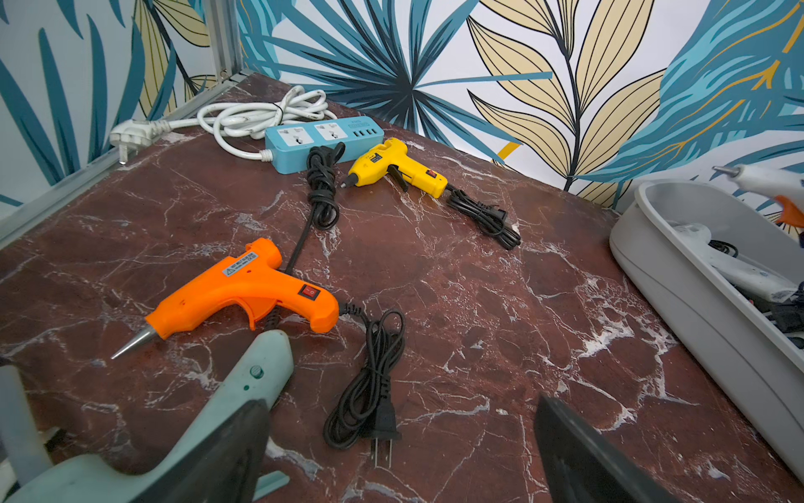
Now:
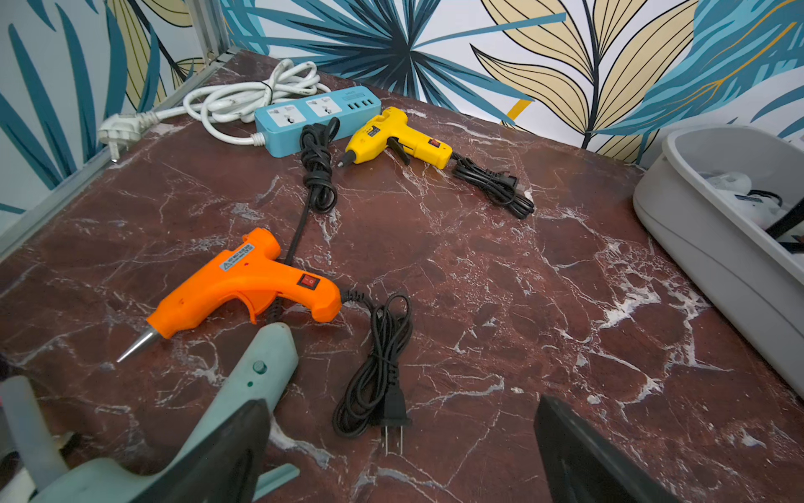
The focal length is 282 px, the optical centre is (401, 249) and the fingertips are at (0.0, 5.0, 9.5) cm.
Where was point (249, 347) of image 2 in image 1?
[246, 352]
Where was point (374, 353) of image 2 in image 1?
[367, 366]
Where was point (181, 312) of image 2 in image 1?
[181, 313]
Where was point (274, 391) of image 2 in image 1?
[270, 396]
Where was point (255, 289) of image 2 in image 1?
[256, 296]
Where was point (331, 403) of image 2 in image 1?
[323, 414]
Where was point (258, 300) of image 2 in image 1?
[258, 307]
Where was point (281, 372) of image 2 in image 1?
[277, 378]
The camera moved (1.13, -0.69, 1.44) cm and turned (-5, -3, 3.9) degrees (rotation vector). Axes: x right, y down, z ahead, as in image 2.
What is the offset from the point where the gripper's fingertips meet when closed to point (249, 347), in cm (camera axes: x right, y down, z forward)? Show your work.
Match in image 1: (246, 352)
Lens distortion: small
Without the rotation = (246, 352) rotated by (5, 3, -3.9) degrees = (275, 332)
Disparity in x = 275 - 249 = 26 px
Pixels from centre = 275 - 401 = -126 px
Depth = (focal length * move right - pixels from centre * move ahead) / disparity = (282 * 1.13 - (-126) * 1.44) / 26 = (318.66 - (-181.44)) / 26 = 500.1 / 26 = 19.2 cm
Right of the camera: about -10.3 cm
Down from the camera: about 6.2 cm
From the fingertips = (right, down, depth) - fingertips = (-10.3, 6.2, 19.2) - (0.0, 5.0, 9.5) = (-10.3, 1.2, 9.7) cm
Is that point where the fingertips would close? no
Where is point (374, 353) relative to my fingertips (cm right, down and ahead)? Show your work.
Match in image 1: (367, 366)
Lens distortion: small
Without the rotation = (367, 366) rotated by (5, 3, -3.9) degrees = (390, 339)
Disparity in x = 390 - 374 = 16 px
Pixels from centre = 390 - 401 = -11 px
Depth = (focal length * move right - pixels from centre * move ahead) / disparity = (282 * 1.13 - (-11) * 1.44) / 16 = (318.66 - (-15.84)) / 16 = 334.5 / 16 = 20.9 cm
Right of the camera: about -2.0 cm
Down from the camera: about 7.2 cm
From the fingertips = (right, down, depth) - fingertips = (-2.0, 7.2, 20.9) - (0.0, 5.0, 9.5) = (-2.0, 2.2, 11.4) cm
Is that point where the fingertips would close? no
